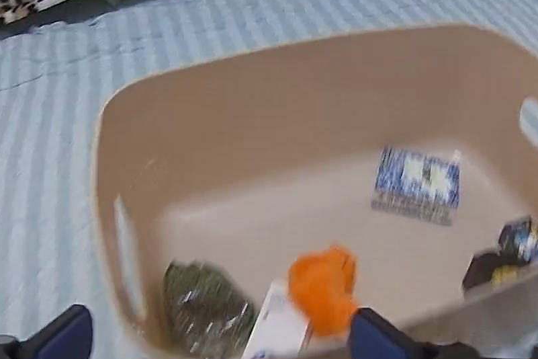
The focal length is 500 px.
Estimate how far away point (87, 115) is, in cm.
45.6
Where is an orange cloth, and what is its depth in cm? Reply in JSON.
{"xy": [324, 287], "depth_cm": 28.6}
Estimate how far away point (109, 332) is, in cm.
30.1
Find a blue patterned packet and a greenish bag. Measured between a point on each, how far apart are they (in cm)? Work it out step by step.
Blue patterned packet: at (418, 179), depth ≈ 35.0 cm
Greenish bag: at (206, 307), depth ≈ 29.4 cm
Difference across the image ≈ 17.2 cm
Depth difference = 35.0 - 29.4 = 5.6 cm
Total distance = √(difference across the image² + depth difference²) = √(17.2² + 5.6²) = 18.1 cm
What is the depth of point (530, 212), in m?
0.329
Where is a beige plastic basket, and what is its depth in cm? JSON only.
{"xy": [458, 72], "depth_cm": 34.7}
